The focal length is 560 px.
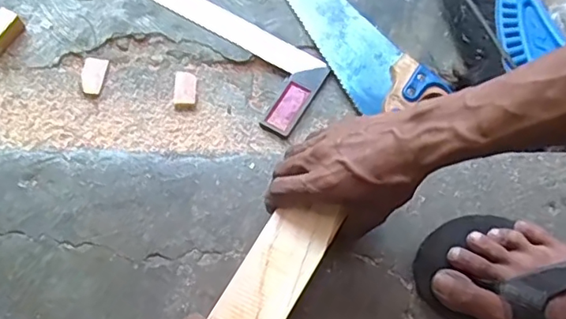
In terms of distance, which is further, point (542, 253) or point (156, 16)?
point (156, 16)

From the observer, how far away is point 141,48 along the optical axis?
75.5cm

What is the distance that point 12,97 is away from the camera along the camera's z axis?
0.715 m

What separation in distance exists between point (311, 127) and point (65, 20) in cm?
37.1

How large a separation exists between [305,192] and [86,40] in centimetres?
45.1

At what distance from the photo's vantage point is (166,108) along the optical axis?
71.7cm

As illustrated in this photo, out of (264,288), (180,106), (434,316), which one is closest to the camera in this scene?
(264,288)

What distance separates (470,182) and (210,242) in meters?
0.269

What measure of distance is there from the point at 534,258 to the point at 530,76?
0.655ft

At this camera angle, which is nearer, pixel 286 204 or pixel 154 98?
pixel 286 204

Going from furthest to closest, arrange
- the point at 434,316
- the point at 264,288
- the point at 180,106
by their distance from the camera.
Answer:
the point at 180,106, the point at 434,316, the point at 264,288

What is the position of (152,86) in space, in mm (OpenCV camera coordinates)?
(-173, -97, 734)

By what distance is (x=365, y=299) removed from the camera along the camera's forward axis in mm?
526

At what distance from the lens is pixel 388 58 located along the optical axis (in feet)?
2.460

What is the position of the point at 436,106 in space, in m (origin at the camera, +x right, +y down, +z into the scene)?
(0.119, -0.041, 0.430)

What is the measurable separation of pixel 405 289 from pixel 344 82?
311 millimetres

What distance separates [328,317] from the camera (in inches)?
20.42

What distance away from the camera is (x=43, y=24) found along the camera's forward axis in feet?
2.488

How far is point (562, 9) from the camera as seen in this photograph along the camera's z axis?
2.330ft

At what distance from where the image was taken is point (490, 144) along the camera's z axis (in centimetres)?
40.7

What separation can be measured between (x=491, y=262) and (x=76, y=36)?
59.3cm

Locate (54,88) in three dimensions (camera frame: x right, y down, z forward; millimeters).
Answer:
(-300, -93, 722)
